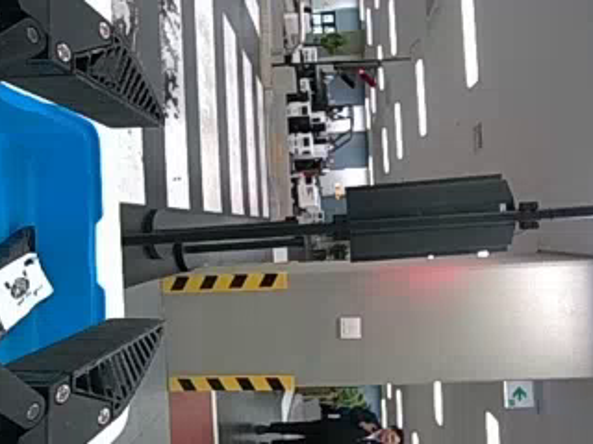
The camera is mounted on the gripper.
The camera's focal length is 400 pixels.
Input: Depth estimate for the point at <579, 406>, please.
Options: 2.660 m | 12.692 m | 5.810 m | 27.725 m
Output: 2.660 m
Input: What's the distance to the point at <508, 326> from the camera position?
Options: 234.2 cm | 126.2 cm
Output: 234.2 cm
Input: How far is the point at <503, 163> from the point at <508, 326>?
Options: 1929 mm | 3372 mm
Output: 1929 mm
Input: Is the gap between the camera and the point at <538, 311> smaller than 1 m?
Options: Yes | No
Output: No
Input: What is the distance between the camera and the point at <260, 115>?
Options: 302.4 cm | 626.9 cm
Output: 626.9 cm
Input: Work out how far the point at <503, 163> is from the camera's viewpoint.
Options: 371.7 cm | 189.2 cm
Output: 371.7 cm
